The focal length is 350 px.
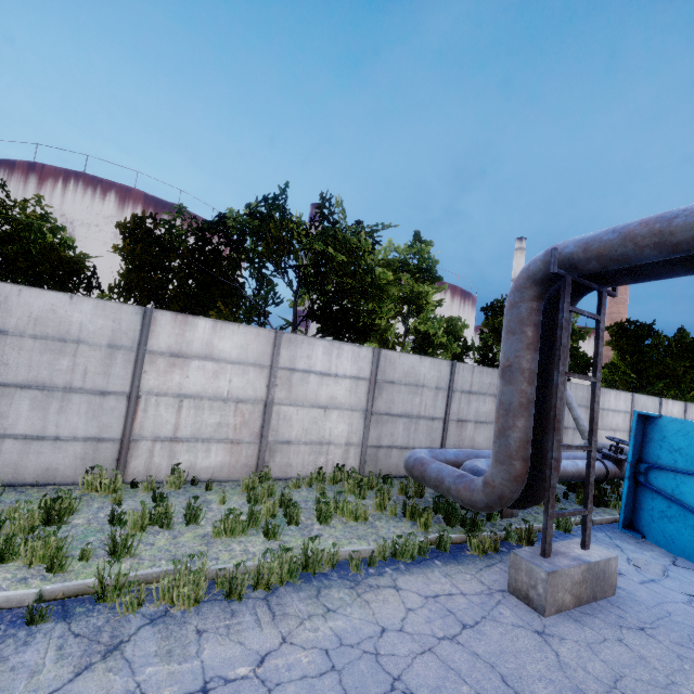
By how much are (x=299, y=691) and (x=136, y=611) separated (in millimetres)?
2021

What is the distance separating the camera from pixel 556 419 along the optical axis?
5.16 m

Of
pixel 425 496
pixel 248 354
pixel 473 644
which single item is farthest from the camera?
pixel 425 496

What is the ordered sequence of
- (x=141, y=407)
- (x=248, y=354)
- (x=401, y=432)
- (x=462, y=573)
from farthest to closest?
(x=401, y=432) → (x=248, y=354) → (x=141, y=407) → (x=462, y=573)

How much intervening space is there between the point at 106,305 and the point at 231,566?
5710 mm

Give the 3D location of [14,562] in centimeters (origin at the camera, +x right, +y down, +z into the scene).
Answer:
(-416, 270, 435)

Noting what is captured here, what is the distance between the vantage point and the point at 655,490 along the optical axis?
299 inches

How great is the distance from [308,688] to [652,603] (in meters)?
5.49

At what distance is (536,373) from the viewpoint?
573 centimetres

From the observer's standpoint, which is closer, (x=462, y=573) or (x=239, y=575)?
(x=239, y=575)

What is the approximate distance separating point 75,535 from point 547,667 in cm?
636

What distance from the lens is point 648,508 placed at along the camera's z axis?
25.4 ft

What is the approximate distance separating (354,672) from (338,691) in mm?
262

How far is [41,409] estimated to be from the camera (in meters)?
6.67

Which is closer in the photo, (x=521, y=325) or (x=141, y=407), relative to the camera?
(x=521, y=325)

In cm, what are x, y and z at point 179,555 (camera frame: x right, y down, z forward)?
(-239, 297, 494)

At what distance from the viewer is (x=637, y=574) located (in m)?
6.17

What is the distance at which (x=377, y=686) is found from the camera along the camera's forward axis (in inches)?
128

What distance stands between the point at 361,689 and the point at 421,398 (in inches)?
314

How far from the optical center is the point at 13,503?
5.84 metres

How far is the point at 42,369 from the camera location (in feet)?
21.9

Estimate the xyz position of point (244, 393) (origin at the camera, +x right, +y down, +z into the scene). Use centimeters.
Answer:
(-248, 112, 840)
